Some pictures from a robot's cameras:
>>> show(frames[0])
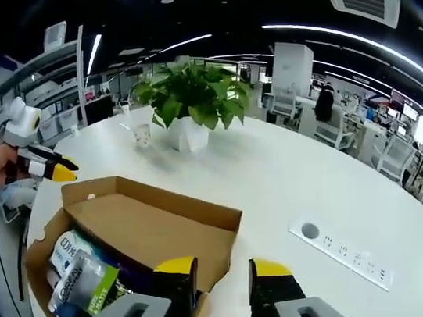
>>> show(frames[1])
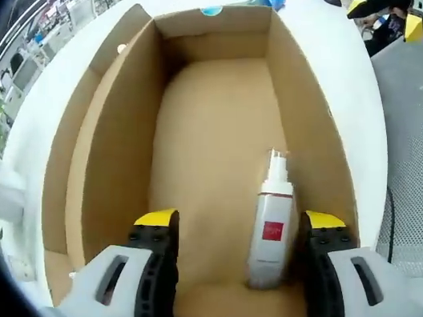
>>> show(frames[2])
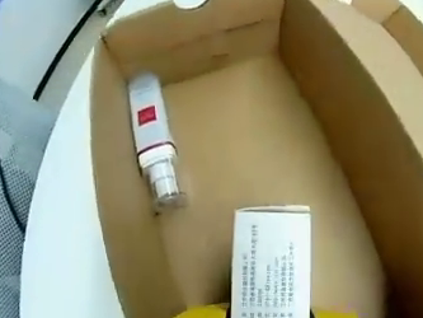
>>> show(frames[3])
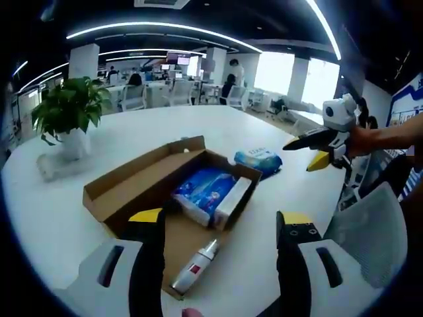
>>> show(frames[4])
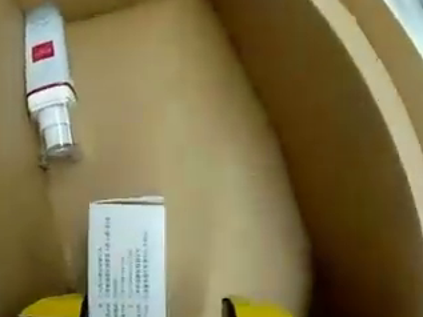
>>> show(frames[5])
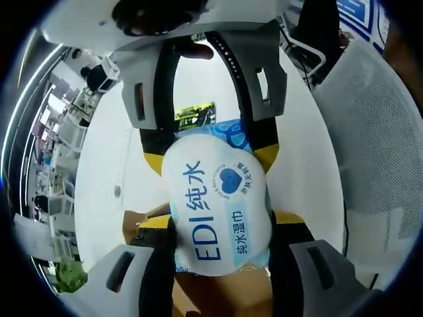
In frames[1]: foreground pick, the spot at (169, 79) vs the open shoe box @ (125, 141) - the open shoe box @ (125, 141)
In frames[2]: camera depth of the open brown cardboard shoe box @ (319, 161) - 19.7 centimetres
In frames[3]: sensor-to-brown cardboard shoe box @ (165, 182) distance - 25.3 centimetres
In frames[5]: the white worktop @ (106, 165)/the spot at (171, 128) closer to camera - the spot at (171, 128)
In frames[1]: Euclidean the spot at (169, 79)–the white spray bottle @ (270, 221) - 21.5 centimetres
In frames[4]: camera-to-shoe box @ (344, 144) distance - 12.4 centimetres
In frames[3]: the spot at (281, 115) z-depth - 440.1 centimetres
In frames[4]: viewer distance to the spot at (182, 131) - 17.2 centimetres
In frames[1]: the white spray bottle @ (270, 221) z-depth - 11.5 centimetres
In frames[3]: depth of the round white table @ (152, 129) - 63.1 centimetres
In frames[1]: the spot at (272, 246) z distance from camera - 10.7 centimetres
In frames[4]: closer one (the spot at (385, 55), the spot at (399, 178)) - the spot at (399, 178)
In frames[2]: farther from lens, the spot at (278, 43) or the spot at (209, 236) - the spot at (278, 43)
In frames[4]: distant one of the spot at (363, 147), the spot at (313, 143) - the spot at (313, 143)
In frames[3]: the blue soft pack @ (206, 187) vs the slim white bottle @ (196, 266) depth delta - 11.9 centimetres
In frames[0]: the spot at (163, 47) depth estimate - 479.7 centimetres
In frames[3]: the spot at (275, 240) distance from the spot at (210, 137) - 49.2 centimetres
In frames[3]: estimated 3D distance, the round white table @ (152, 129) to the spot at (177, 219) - 50.7 centimetres
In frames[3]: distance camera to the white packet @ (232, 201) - 25.4 centimetres
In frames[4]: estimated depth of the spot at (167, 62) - 18.6 centimetres
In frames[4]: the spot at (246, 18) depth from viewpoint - 17.1 centimetres
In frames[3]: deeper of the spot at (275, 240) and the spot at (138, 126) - the spot at (138, 126)
